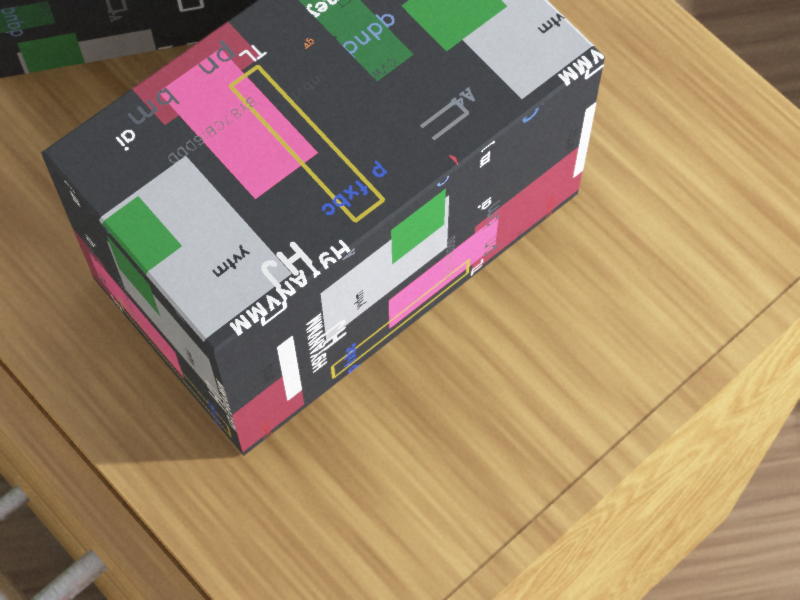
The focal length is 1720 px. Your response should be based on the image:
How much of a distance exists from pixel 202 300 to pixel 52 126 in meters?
0.126

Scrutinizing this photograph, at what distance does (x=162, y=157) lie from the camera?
1.313ft

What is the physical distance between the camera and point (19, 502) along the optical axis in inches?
26.46

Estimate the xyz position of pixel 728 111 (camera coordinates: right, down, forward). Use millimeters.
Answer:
(94, -54, 489)

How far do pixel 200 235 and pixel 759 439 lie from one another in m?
0.289

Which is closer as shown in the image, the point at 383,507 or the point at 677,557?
the point at 383,507

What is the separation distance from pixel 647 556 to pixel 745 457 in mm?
51

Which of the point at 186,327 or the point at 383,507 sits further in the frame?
the point at 383,507

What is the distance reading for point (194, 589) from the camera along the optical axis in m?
0.446

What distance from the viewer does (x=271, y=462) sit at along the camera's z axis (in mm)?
449

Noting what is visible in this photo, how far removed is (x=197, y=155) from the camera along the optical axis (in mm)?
400

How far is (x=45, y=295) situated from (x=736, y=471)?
28.6cm

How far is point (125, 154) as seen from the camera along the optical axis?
0.401 m

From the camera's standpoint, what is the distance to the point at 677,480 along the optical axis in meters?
0.529

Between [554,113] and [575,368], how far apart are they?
0.077 meters

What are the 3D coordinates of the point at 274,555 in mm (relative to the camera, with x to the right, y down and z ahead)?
(-32, 65, 439)

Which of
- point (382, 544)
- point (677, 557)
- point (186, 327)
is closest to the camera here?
point (186, 327)

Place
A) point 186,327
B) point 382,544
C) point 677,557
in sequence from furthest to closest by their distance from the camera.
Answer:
point 677,557 > point 382,544 > point 186,327

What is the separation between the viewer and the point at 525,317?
1.524ft

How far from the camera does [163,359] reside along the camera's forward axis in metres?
0.457

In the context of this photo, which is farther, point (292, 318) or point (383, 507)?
point (383, 507)

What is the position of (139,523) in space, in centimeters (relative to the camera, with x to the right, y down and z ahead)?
(-6.9, 5.9, 45.3)

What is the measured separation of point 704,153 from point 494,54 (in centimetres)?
9.8
